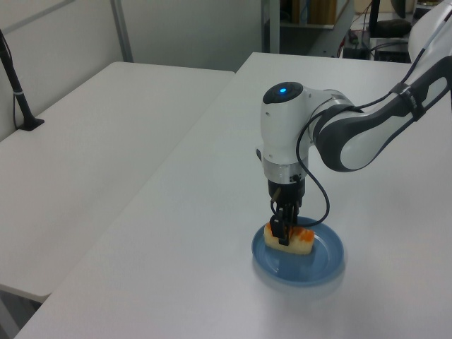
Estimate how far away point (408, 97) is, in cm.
67.6
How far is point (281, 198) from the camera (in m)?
0.846
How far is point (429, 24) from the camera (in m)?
0.708
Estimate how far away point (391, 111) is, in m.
0.679
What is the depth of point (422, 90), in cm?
67.7
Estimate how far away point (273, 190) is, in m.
0.846
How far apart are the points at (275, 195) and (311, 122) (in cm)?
16.9
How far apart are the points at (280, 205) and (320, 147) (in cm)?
18.0
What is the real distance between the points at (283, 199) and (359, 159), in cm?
19.8
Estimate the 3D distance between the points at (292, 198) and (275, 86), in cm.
22.3
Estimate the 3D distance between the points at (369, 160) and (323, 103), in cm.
13.1
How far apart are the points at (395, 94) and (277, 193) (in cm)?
28.5
